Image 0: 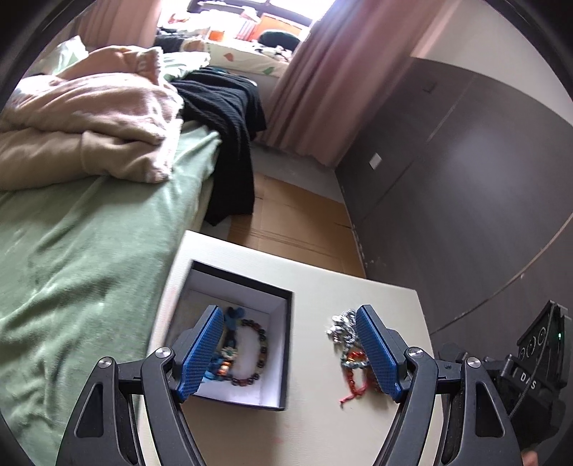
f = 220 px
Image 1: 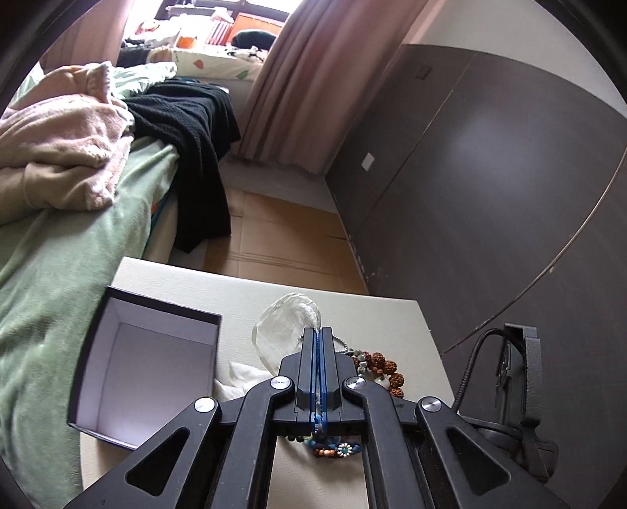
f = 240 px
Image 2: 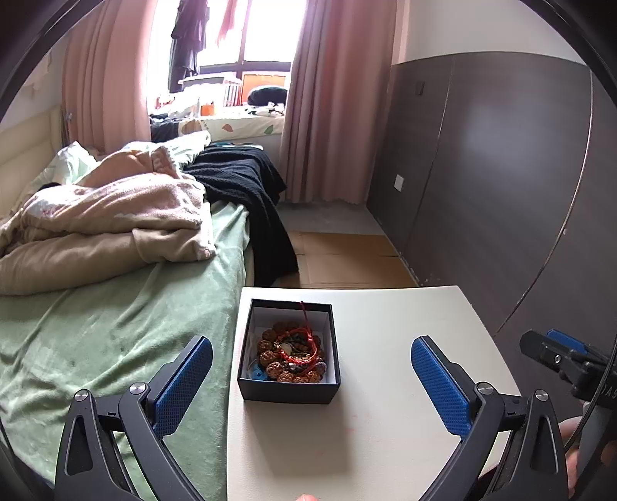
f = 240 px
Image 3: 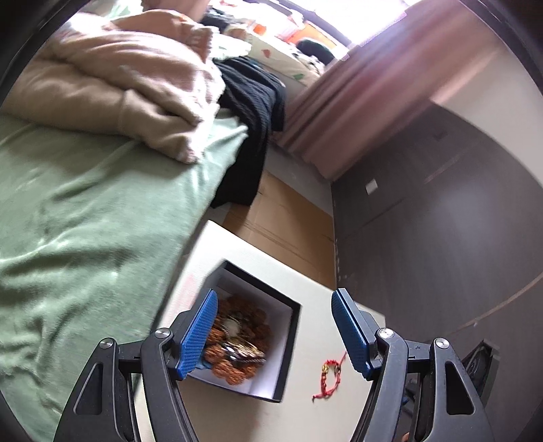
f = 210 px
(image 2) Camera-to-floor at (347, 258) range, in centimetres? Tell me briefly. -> Approximately 125.4 cm.
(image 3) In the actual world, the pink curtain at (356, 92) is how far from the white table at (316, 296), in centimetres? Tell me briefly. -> About 138.5 cm apart.
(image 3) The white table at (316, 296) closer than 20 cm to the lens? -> No
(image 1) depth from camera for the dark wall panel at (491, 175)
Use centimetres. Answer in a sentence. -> The depth is 57.5 cm.
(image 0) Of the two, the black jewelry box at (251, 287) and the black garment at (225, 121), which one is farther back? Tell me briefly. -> Looks like the black garment.
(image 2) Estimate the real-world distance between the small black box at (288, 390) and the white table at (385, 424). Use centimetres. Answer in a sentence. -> It comes to 12.9 cm.
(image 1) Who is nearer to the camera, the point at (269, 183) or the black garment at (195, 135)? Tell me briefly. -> The black garment at (195, 135), it seems.
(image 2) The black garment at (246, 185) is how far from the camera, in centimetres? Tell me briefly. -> Close to 69.2 cm.
